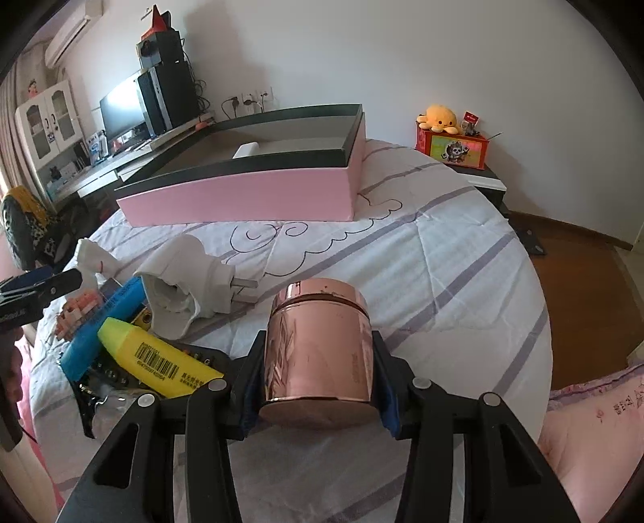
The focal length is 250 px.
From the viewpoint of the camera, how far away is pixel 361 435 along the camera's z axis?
0.282 feet

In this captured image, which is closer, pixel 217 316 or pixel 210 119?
pixel 217 316

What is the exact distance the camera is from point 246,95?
1017 mm

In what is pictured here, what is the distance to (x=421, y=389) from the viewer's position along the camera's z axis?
69 millimetres

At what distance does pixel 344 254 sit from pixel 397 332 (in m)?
0.066

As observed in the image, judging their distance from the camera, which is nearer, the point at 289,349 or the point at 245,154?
the point at 289,349

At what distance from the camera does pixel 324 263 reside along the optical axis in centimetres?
15.8

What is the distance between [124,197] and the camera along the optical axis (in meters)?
0.218

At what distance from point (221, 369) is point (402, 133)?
1.313 meters

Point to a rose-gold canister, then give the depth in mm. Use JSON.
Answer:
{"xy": [318, 346], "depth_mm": 83}

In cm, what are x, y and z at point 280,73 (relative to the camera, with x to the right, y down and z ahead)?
(-17.9, -99.7, 91.7)

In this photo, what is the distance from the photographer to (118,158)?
812 millimetres

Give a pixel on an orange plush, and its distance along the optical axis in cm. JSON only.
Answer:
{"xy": [439, 119], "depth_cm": 80.9}

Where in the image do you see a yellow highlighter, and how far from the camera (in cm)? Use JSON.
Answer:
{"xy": [161, 358], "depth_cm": 9.8}

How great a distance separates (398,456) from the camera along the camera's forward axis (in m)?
0.077

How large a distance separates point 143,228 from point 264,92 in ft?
3.815

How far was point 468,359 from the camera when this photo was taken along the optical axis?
0.100 m

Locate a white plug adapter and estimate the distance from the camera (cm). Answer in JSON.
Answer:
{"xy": [189, 274], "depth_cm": 12.0}

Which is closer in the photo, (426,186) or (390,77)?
(426,186)

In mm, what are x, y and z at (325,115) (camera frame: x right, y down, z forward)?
(14, -243, 321)

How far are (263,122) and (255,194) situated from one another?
24.5 centimetres

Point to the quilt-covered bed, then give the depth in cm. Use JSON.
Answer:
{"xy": [443, 274], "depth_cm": 13.8}

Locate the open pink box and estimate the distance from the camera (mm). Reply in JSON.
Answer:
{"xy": [242, 201], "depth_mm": 196}
